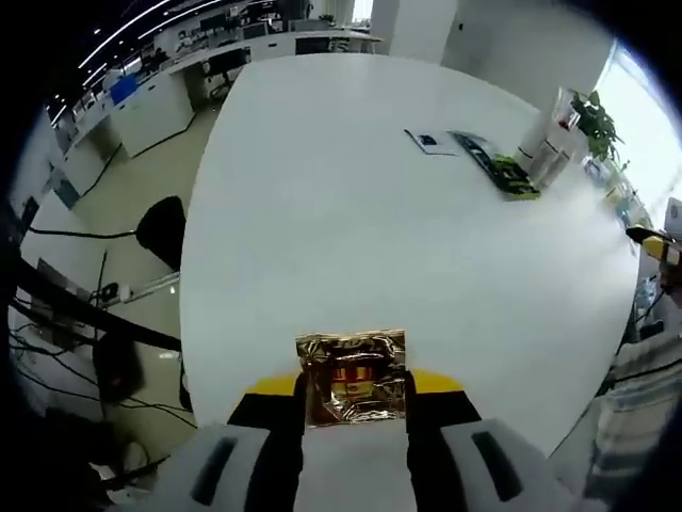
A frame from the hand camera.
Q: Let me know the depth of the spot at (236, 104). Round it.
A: 31 centimeters, roughly.
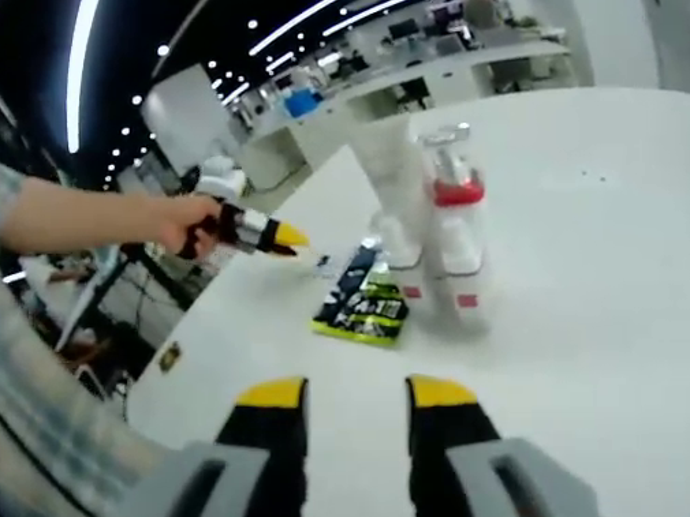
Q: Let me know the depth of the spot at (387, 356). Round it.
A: 26 centimeters, roughly.
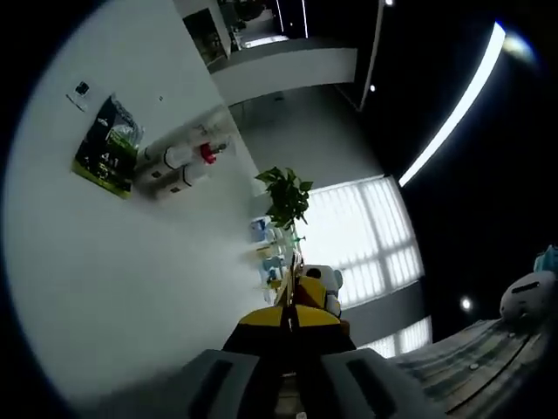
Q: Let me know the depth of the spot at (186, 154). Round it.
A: 22 centimeters, roughly.
